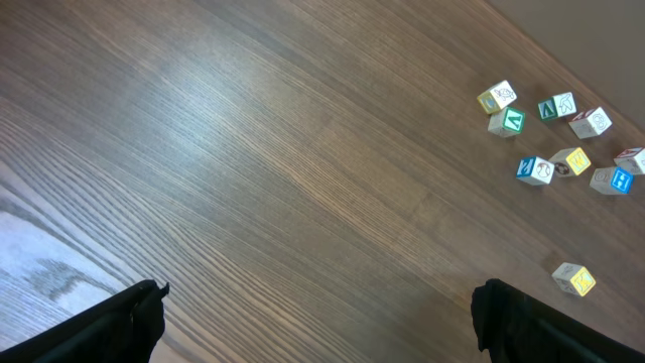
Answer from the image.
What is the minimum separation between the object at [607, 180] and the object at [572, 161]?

~37mm.

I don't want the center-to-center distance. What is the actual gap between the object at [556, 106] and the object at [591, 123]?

~20mm.

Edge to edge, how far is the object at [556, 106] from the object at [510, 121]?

~53mm.

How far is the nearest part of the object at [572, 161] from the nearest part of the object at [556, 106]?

~46mm.

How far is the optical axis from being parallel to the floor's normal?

~10 deg.

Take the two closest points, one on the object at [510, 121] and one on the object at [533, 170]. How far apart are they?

~36mm.

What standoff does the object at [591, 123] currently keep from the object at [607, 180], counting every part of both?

~48mm.

